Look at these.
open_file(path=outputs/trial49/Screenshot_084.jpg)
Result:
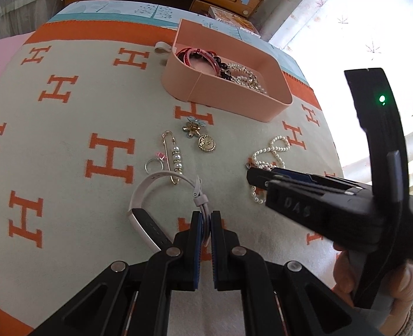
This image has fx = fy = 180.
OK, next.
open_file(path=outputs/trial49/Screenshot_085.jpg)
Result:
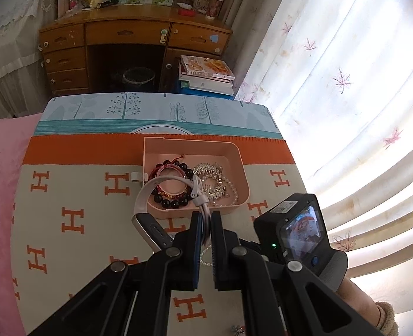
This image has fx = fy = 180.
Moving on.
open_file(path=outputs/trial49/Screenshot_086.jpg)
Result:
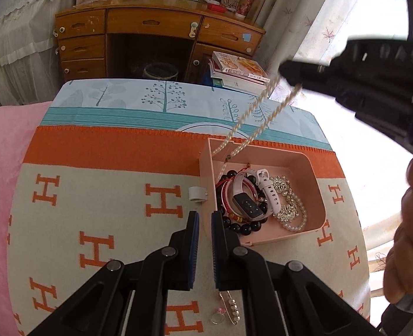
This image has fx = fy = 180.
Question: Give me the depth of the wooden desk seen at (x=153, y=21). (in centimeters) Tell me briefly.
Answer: Roughly 71.3 centimeters.

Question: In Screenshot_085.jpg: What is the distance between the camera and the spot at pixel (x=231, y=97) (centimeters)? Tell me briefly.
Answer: The depth is 94.4 centimeters.

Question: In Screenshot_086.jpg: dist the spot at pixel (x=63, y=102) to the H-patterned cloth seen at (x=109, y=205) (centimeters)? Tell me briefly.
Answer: Somewhere around 26.5 centimeters.

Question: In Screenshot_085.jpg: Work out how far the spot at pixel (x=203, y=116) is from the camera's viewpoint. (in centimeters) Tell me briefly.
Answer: I'd say 48.2 centimeters.

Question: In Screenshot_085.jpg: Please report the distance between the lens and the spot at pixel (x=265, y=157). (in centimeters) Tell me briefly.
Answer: I'd say 46.4 centimeters.

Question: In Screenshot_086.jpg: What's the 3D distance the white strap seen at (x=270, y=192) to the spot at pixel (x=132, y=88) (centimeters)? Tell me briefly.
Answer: 34.2 centimeters

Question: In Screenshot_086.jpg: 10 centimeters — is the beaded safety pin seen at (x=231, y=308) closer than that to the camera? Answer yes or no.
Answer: No.

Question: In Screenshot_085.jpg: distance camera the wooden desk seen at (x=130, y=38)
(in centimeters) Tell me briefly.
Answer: 81.2 centimeters.

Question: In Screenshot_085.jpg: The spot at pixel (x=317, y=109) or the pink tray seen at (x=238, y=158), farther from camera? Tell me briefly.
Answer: The spot at pixel (x=317, y=109).

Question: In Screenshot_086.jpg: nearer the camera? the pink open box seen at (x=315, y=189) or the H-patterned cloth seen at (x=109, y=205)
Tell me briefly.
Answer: The H-patterned cloth is in front.

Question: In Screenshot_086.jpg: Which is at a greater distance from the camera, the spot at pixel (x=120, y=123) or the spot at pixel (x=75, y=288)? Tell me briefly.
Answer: the spot at pixel (x=120, y=123)

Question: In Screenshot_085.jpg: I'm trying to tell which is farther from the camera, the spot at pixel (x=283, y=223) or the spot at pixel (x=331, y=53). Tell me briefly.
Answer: The more distant is the spot at pixel (x=331, y=53).

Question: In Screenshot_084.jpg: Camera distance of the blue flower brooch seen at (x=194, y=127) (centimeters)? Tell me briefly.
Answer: The blue flower brooch seen at (x=194, y=127) sits about 20.7 centimeters away.

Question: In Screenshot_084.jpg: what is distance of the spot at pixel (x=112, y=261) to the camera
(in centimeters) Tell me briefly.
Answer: It's about 13.1 centimeters away.

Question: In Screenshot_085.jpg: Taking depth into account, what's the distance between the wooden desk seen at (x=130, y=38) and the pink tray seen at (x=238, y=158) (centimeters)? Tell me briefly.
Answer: The distance is about 102.9 centimeters.

